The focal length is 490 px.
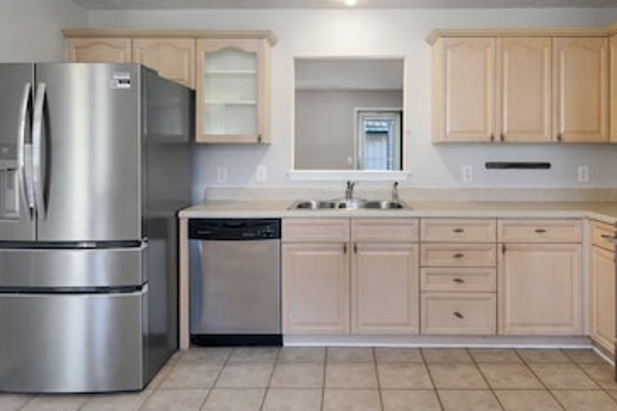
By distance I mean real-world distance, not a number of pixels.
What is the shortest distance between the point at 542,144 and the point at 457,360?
5.71ft

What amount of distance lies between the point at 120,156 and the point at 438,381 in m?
2.13

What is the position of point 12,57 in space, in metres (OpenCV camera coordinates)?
(-1.76, -0.90, 3.00)

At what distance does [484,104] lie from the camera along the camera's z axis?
3356 millimetres

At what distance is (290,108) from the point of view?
3.79m

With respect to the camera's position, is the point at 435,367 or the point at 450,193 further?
the point at 450,193

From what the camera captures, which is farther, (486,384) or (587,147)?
(587,147)

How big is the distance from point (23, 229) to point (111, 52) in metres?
1.51

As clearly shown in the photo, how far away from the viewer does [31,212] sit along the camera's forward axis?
8.68ft

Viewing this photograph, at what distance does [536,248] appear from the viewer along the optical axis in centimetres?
312

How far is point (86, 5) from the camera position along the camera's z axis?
3697 mm

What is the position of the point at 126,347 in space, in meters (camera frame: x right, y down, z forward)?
(-0.94, 0.73, 2.76)

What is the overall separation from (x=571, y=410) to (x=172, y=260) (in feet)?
7.81

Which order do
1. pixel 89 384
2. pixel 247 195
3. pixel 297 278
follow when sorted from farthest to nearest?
1. pixel 247 195
2. pixel 297 278
3. pixel 89 384

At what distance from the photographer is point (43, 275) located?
271 centimetres

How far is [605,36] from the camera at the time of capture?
3221 millimetres

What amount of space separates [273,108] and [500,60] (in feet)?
5.62

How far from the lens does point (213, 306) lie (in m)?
3.31

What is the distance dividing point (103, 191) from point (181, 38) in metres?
1.41

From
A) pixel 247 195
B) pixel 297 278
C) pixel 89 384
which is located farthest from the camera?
pixel 247 195

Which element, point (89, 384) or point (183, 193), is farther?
point (183, 193)

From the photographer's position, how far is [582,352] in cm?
317

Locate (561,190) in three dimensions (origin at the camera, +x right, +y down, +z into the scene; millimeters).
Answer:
(1953, -124, 3674)
